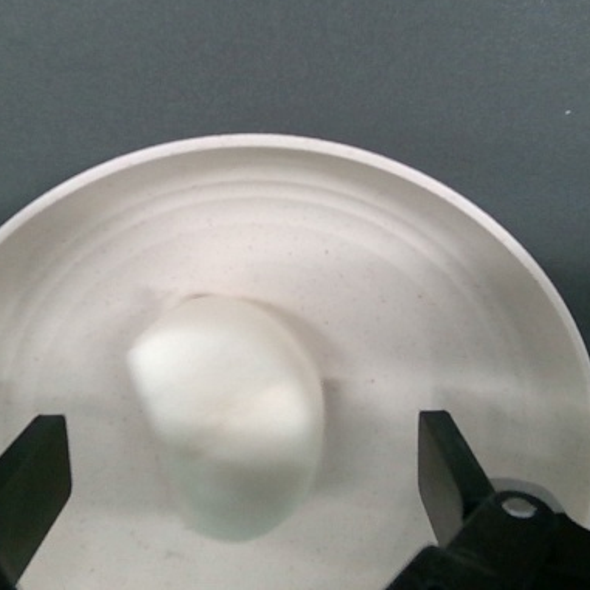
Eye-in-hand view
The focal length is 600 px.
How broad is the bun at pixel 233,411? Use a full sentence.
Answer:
A gripper closing on the bun at pixel 233,411 needs an opening of about 5.3 cm.
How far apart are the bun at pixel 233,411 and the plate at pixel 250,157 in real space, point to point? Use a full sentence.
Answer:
The actual distance between the bun at pixel 233,411 and the plate at pixel 250,157 is close to 7.8 cm.
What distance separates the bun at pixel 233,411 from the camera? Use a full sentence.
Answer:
In camera coordinates, the bun at pixel 233,411 has a depth of 18.3 cm.
